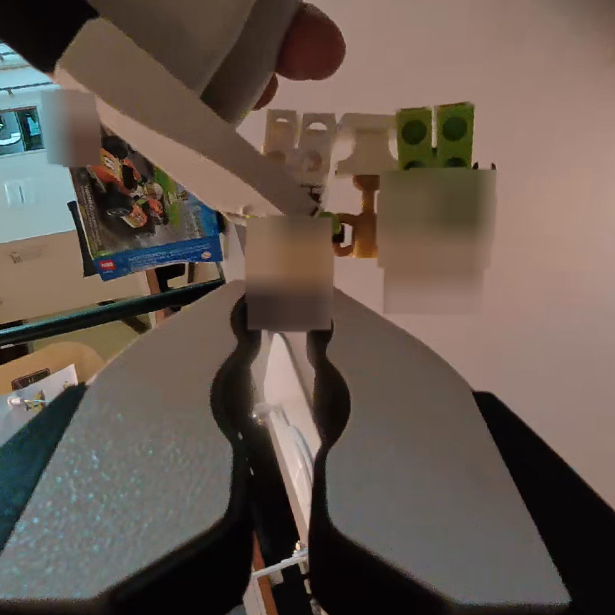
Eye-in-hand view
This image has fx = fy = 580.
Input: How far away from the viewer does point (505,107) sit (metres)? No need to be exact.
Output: 0.18 metres
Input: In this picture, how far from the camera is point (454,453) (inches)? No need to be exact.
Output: 3 inches
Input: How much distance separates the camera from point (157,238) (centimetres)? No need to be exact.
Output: 63 centimetres
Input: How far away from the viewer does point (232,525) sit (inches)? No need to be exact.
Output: 3 inches
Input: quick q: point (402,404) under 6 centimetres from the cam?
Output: No
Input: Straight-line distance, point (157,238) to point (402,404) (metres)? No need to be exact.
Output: 0.57 metres
